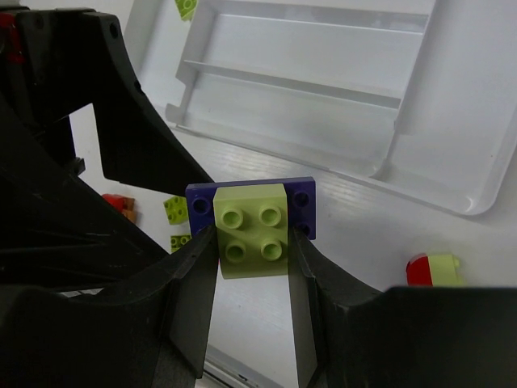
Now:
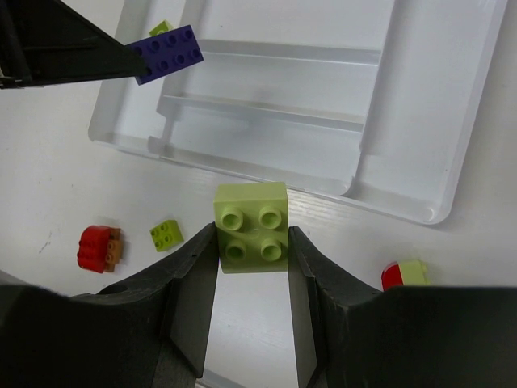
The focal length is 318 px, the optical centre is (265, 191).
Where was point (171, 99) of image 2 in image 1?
[192, 64]
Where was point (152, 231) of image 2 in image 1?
[165, 203]
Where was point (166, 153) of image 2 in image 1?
[183, 122]
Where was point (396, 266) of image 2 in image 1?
[424, 258]
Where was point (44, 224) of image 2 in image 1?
hidden
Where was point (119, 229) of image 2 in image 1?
[133, 199]
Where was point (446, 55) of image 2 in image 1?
[506, 23]
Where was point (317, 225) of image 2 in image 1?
[340, 208]
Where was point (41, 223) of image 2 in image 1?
hidden
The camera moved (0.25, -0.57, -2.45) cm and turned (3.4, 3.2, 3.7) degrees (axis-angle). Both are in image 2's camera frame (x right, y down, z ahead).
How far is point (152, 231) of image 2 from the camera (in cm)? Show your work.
Same point in image 1: (165, 203)
Lens distortion: small
Corrected for the turn = (165, 203) rotated by (-3.4, -3.2, -3.7) degrees = (146, 230)
Shift in x = 146 - 152 = -6 px, too small to triangulate
Depth by eye ≈ 41.2 cm
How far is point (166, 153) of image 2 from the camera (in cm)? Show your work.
Same point in image 1: (183, 122)
Lens distortion: small
Corrected for the turn = (183, 122) rotated by (-3.4, -3.2, -3.7) degrees = (161, 147)
Shift in y = 147 - 153 = -6 px, too small to triangulate
Depth by eye ≈ 44.1 cm
